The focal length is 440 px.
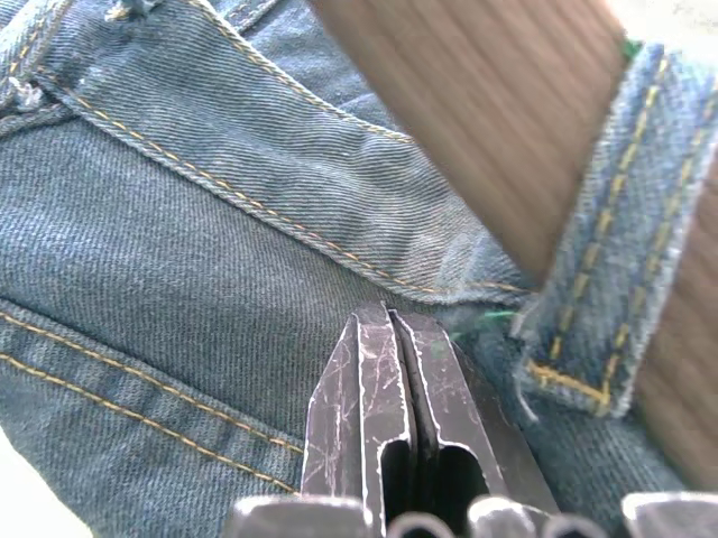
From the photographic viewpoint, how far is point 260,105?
0.115 metres

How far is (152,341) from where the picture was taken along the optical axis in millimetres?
94

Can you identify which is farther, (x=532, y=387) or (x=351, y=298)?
(x=351, y=298)

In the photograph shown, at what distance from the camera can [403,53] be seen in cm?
7.2

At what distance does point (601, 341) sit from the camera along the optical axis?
0.209 ft

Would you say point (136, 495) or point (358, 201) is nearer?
point (136, 495)

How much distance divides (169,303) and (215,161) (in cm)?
3.6

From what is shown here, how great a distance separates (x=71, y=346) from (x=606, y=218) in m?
0.102

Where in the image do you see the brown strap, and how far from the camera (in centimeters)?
[495, 100], 6.8 centimeters

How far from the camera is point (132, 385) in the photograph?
0.091 m

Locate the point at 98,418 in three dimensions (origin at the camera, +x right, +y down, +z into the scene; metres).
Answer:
(-0.052, 0.031, 0.087)

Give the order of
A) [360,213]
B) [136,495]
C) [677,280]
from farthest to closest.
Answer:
[360,213], [136,495], [677,280]

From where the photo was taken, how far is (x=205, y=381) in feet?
0.310

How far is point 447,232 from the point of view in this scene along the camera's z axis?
113 millimetres

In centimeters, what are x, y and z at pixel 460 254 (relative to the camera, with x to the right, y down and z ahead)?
(2.4, -0.3, 10.5)

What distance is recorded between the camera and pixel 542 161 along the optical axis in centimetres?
6.6

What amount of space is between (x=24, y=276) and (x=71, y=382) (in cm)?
2.4
